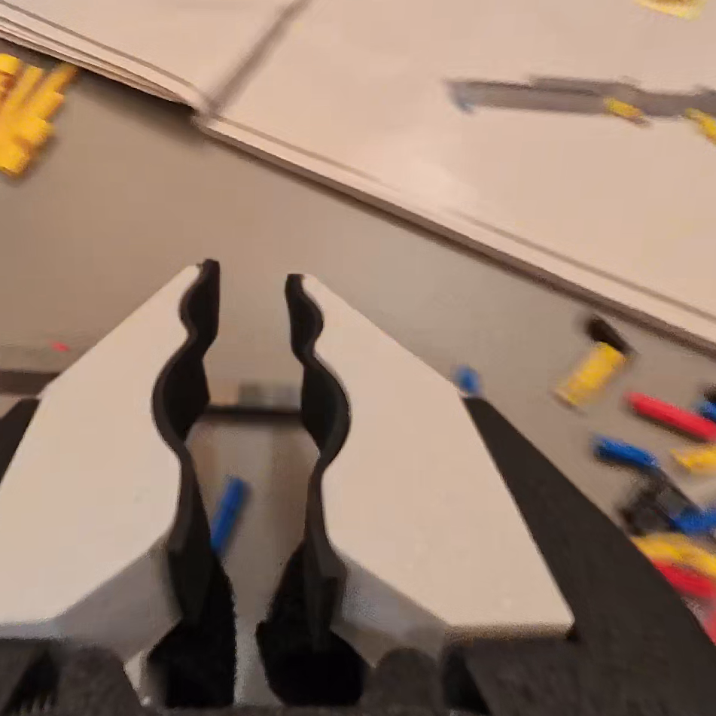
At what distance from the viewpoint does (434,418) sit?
0.309ft

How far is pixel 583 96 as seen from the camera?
0.745 feet

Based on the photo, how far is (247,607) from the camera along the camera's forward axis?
0.166 metres

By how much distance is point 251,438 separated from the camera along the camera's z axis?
0.182 meters

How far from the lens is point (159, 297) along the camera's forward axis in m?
0.116

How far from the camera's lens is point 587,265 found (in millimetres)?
205

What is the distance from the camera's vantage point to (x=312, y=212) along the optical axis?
0.690ft

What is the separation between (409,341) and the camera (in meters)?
0.196

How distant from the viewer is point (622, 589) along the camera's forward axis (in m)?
0.074
